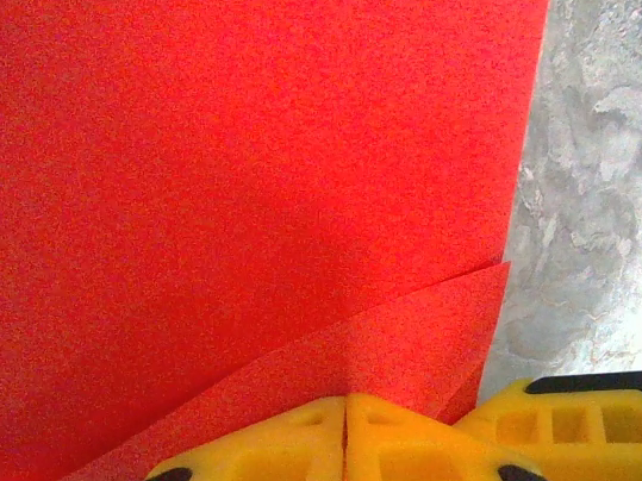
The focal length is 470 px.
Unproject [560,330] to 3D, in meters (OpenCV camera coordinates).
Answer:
(0.078, 0.029, 0.149)

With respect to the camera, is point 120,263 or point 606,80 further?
point 606,80

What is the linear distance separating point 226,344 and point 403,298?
35 mm

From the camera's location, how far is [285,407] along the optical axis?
7.9cm

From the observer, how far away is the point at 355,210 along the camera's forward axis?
0.241 ft

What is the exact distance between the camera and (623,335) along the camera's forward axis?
193 mm

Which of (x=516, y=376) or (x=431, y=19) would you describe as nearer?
(x=431, y=19)

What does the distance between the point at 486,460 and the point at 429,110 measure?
5.3 centimetres

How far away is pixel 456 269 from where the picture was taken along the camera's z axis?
9.7cm

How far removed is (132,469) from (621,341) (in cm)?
20.3

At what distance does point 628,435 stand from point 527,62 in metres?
0.086

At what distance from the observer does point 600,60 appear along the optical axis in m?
0.111

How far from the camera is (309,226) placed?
0.228ft

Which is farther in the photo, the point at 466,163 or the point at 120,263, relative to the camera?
the point at 466,163

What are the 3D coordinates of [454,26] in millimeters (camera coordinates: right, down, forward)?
(21, -33, 72)

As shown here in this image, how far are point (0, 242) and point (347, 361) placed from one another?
2.25 inches

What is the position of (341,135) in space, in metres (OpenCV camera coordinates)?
(0.003, -0.015, 0.067)

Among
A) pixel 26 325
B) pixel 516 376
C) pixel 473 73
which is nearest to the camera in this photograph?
pixel 26 325

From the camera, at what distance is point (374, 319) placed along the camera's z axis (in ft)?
0.279

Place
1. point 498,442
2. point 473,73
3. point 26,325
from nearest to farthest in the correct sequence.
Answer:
point 26,325, point 473,73, point 498,442

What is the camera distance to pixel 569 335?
0.510 feet

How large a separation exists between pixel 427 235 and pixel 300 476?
0.046 metres

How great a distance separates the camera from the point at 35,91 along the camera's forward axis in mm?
44
